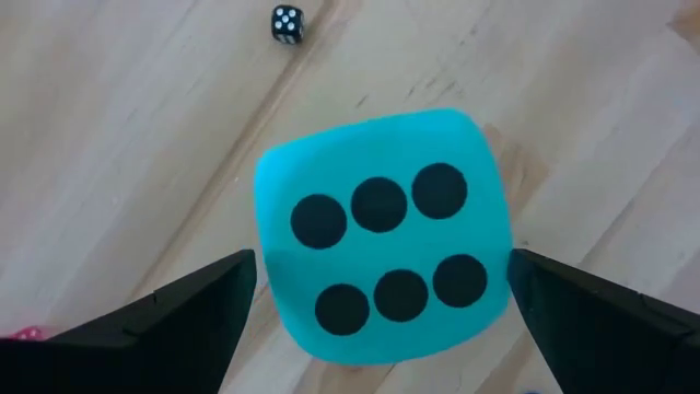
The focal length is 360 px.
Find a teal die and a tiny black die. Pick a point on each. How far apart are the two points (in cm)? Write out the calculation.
Teal die: pixel (383, 207), depth ≈ 10.6 cm
Tiny black die: pixel (282, 22), depth ≈ 16.5 cm
Gap across the image ≈ 9.5 cm
Depth gap = 16.5 - 10.6 = 5.9 cm
Straight-line distance = √(gap across the image² + depth gap²) = √(9.5² + 5.9²) = 11.2 cm
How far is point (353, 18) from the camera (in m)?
0.18
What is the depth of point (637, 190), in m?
0.19
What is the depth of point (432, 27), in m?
0.18
